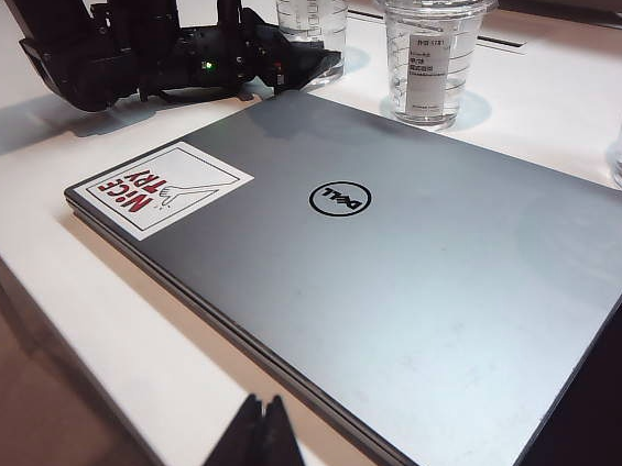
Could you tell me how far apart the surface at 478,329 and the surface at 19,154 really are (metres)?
0.400
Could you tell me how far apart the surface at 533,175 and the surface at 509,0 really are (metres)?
0.484
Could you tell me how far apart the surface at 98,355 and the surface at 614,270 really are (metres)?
0.268
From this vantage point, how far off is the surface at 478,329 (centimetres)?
23.2
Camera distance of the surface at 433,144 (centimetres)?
36.9
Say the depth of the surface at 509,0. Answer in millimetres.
697
